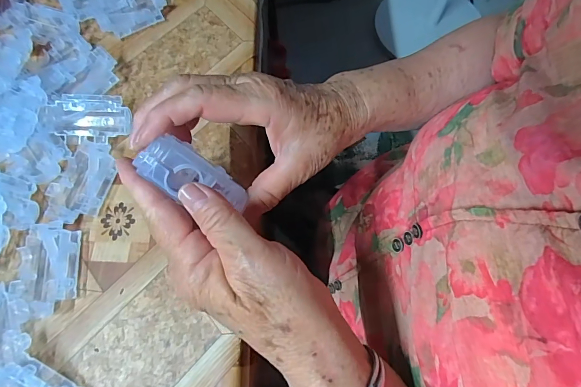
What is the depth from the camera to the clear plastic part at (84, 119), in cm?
32.0
